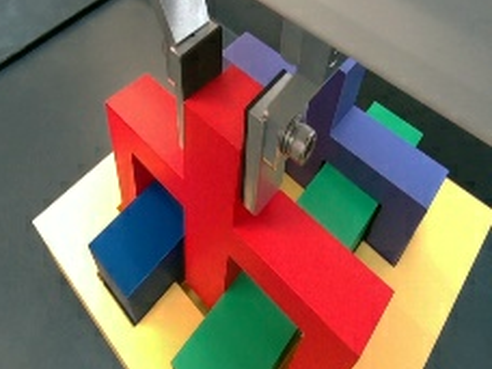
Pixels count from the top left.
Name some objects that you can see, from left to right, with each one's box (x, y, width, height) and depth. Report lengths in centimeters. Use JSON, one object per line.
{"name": "blue block", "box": [88, 183, 95, 141], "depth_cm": 19.0}
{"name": "purple block", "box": [224, 32, 72, 54], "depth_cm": 24.2}
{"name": "purple block", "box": [287, 60, 160, 203], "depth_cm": 18.9}
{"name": "green block", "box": [298, 164, 80, 86], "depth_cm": 20.5}
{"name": "green block", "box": [367, 101, 56, 46], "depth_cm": 23.8}

